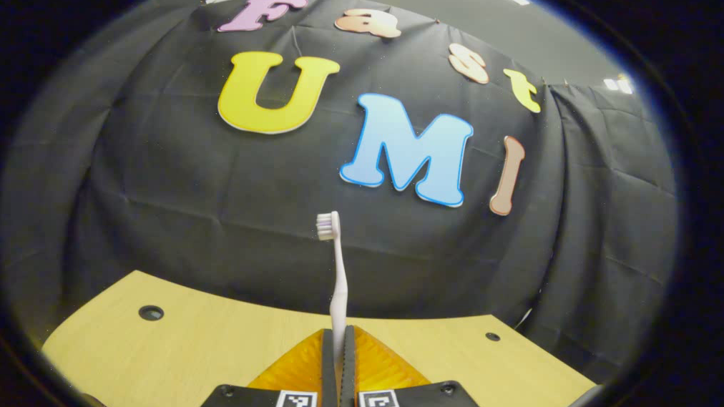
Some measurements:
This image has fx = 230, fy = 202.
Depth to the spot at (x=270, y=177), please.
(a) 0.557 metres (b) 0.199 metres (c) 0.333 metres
a

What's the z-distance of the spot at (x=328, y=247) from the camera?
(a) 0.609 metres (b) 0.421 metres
a

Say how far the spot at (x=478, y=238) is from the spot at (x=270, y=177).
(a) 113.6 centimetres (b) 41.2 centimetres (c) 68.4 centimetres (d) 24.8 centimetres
c

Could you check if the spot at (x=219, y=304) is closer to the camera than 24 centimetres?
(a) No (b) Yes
a

